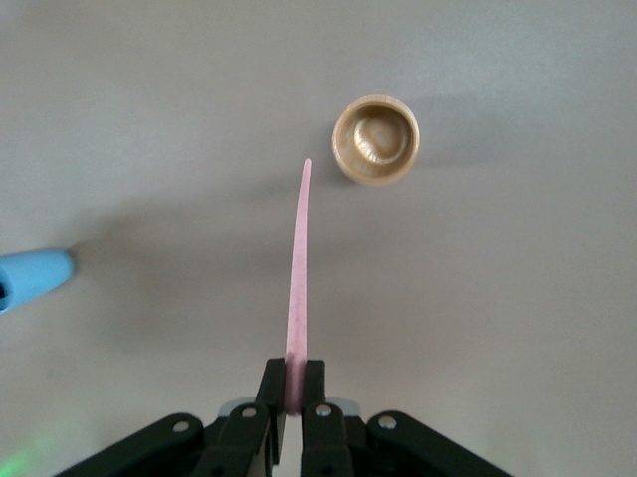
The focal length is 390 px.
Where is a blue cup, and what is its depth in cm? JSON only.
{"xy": [30, 273], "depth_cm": 54.2}
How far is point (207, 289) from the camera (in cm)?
59.7
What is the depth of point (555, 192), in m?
0.45
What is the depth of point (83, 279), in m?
0.64
